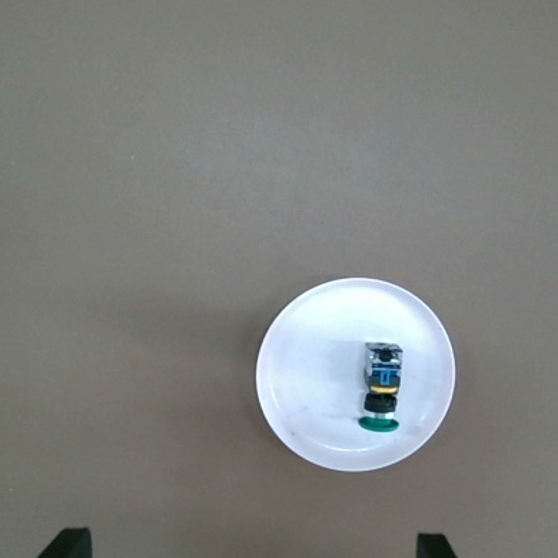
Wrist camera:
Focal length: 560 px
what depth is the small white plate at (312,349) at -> 52.5 centimetres
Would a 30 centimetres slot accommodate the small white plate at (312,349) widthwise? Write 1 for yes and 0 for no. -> 1
